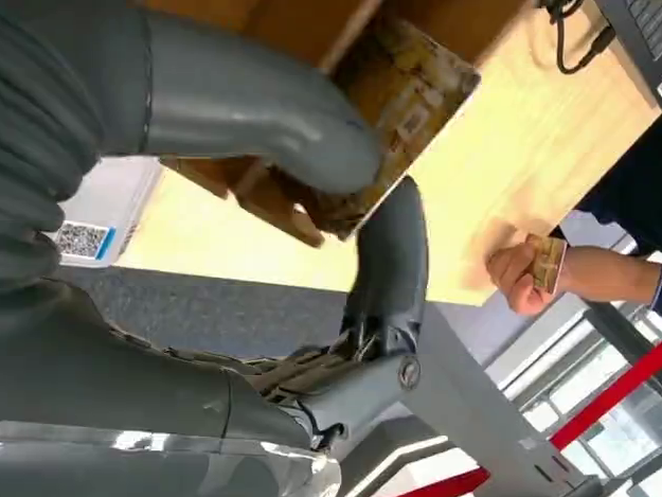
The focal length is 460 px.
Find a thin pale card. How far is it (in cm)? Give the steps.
Pixel: (551, 246)
Endpoints: (536, 286), (548, 238)
Size in the image = √((548 - 536)² + (286 - 238)²) = 49 px
True size ≈ 5.3 cm
Depth = focal length × true size / size in the image = 460 × 5.3 / 49 = 49.8 cm
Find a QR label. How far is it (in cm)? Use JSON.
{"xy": [79, 238], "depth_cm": 22.4}
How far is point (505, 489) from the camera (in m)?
1.061
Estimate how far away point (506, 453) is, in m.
1.078
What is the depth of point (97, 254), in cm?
23.6
